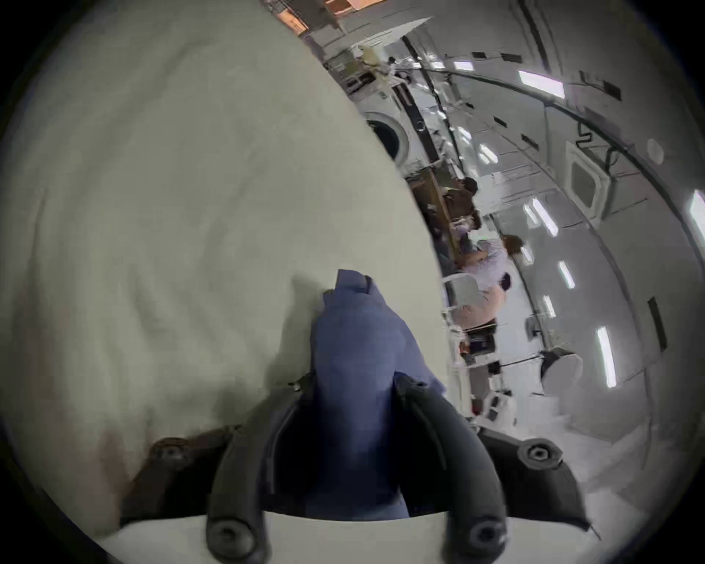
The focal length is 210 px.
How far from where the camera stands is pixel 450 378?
0.548 meters

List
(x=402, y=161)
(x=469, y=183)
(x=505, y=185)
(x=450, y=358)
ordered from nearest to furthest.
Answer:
1. (x=450, y=358)
2. (x=402, y=161)
3. (x=469, y=183)
4. (x=505, y=185)

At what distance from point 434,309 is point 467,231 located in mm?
1799

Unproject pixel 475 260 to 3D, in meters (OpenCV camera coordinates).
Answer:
(0.883, -0.158, 1.341)

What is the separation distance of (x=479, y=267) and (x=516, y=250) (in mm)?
433

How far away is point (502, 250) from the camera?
4.181ft

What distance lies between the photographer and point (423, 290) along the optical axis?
0.476 m

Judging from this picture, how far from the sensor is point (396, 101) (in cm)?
84.4

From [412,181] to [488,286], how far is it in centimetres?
97.0

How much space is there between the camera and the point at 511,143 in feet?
15.884

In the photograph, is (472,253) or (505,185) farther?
(505,185)

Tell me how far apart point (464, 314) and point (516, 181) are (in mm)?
6332

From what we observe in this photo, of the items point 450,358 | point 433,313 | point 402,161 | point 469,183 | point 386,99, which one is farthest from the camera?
point 469,183

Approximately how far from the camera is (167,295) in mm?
57

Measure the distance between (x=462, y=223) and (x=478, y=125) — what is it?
8.376 meters

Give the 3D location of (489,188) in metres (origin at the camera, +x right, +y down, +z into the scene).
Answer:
(4.293, -2.969, 5.257)

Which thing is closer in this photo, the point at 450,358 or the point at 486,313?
the point at 450,358

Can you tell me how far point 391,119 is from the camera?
93.8cm

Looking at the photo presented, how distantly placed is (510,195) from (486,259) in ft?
20.820

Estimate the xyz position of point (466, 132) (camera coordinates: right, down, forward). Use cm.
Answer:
(447.9, -594.9, 604.6)

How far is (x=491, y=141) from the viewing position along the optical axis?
5589mm

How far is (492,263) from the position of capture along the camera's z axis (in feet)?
4.249

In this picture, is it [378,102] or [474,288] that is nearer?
[378,102]
